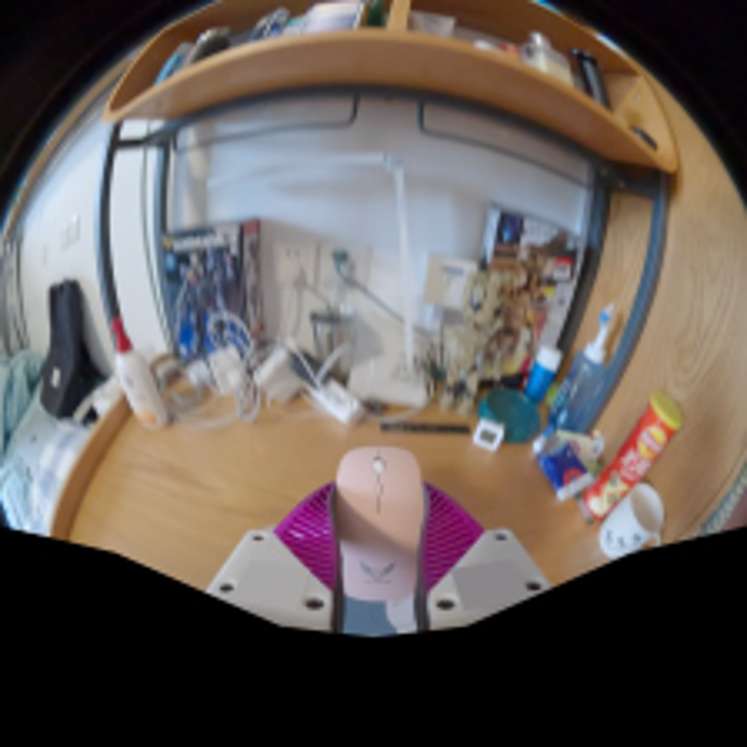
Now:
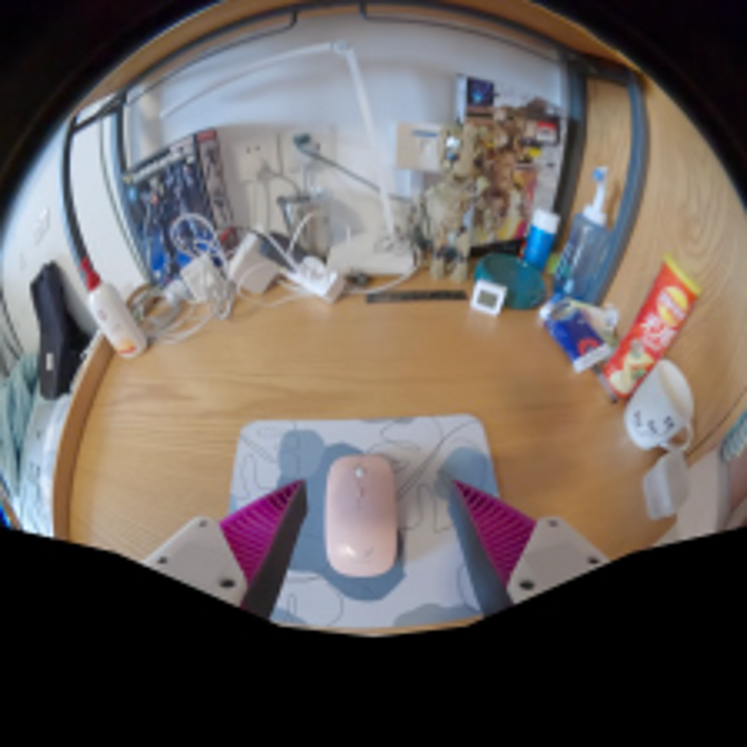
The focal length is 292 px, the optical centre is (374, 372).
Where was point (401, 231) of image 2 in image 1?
[418, 362]
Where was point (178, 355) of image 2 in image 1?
[199, 443]
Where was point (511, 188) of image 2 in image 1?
[523, 326]
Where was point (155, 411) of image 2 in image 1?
[173, 491]
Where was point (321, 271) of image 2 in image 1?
[344, 398]
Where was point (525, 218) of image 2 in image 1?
[530, 354]
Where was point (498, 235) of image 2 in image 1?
[504, 369]
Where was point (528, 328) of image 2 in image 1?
[521, 461]
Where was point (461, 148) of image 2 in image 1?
[485, 298]
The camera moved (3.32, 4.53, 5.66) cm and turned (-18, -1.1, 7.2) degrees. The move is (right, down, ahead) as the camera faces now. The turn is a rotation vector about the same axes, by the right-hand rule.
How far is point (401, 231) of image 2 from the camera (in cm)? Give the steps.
In image 1: (418, 362)
Lens distortion: too large to triangulate
Estimated depth ≈ 46.8 cm
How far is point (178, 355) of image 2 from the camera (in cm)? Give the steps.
In image 1: (199, 443)
Lens distortion: too large to triangulate
Estimated depth ≈ 37.7 cm
